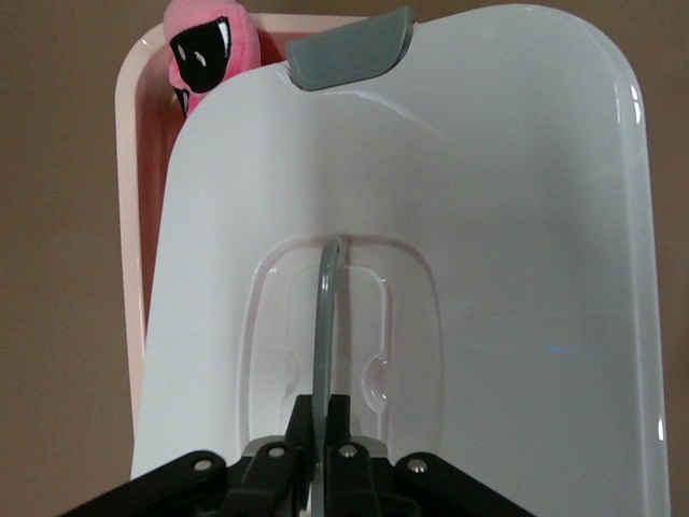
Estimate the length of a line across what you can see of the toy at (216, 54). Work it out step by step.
Physical size ≈ 5.5 cm
Edges: (170, 60), (261, 49)
Size in the image = √((261 − 170)² + (60 − 49)²) = 92 px
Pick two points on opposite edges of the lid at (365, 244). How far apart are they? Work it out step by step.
Physical size ≈ 22.4 cm
Edges: (161, 224), (656, 273)
Size in the image = √((656 − 161)² + (273 − 224)²) = 497 px
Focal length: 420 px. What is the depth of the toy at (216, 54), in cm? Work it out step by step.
Depth = focal length × physical size ÷ size in the image = 420 × 5.5 ÷ 92 = 25.1 cm
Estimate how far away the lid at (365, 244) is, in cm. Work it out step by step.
Depth = focal length × physical size ÷ size in the image = 420 × 22.4 ÷ 497 = 18.9 cm
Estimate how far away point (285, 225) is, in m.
0.208
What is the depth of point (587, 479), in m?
0.168
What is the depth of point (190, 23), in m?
0.242
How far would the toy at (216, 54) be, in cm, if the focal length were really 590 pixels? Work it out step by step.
Depth = focal length × physical size ÷ size in the image = 590 × 5.5 ÷ 92 = 35.3 cm
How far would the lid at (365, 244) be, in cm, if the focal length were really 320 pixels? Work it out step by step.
Depth = focal length × physical size ÷ size in the image = 320 × 22.4 ÷ 497 = 14.4 cm
